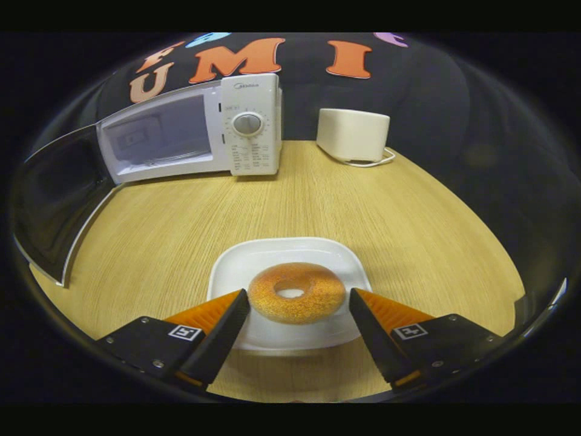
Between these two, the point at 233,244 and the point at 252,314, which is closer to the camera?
the point at 252,314

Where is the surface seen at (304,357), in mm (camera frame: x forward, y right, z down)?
(115, 9, 122)

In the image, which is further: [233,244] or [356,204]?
[356,204]

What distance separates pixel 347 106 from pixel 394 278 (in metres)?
0.700

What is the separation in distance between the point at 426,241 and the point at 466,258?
7.4 cm

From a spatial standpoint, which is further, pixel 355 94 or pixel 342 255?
pixel 355 94

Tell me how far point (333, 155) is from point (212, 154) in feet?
0.819

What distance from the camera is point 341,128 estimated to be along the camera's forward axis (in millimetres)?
357

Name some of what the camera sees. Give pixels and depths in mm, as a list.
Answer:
- wooden table (344, 200): 279 mm
- white plate (277, 251): 201 mm
- bagel (296, 292): 154 mm
- microwave (250, 124): 255 mm

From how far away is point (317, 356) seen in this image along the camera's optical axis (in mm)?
115

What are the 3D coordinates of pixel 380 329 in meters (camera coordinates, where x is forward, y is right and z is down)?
(0.079, 0.046, 0.066)

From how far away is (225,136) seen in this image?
0.896 feet

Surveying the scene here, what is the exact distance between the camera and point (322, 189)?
0.975ft

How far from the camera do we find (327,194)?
288mm

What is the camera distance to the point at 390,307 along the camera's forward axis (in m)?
0.101

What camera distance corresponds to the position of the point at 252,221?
0.245 m

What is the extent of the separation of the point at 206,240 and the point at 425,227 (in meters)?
0.290

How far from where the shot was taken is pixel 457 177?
71.2cm
